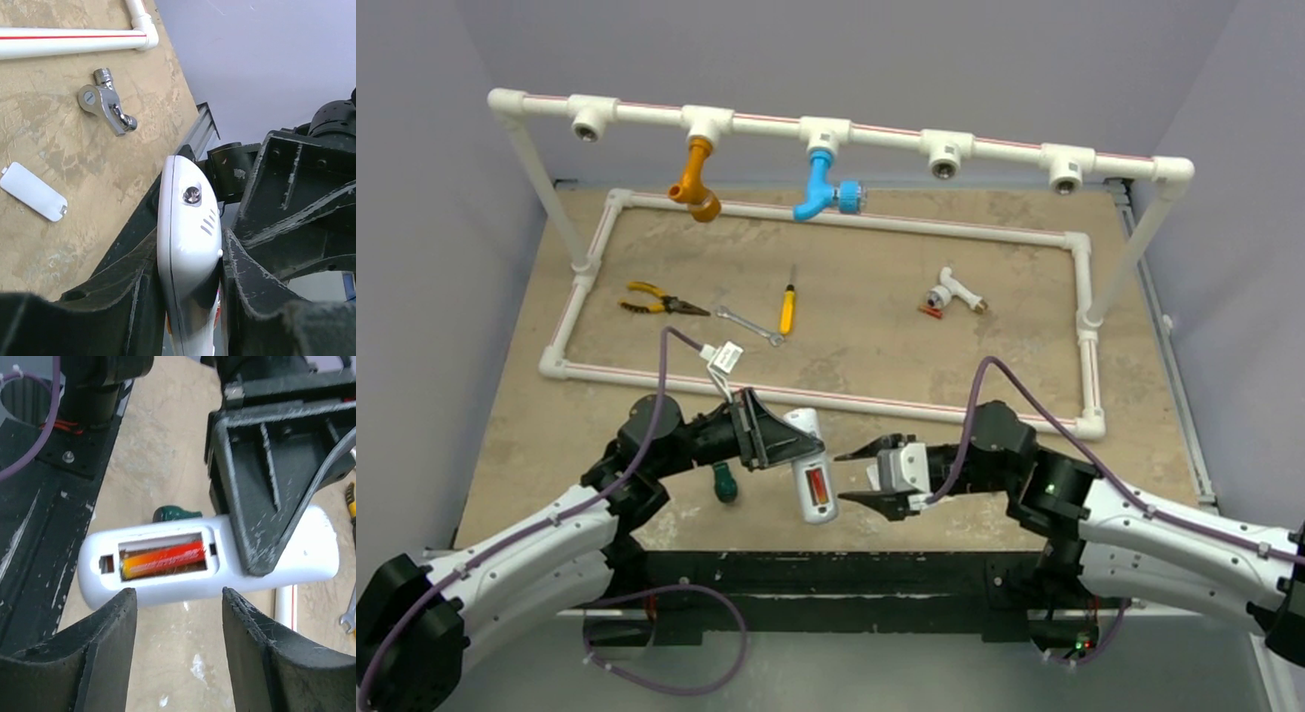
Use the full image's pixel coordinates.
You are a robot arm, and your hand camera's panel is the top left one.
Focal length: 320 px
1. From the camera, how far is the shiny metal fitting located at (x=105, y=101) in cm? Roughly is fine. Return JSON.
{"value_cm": 36}
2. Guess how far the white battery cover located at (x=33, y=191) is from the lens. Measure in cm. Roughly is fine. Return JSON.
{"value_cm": 27}
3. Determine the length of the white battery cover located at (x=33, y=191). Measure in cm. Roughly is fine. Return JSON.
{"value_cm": 6}
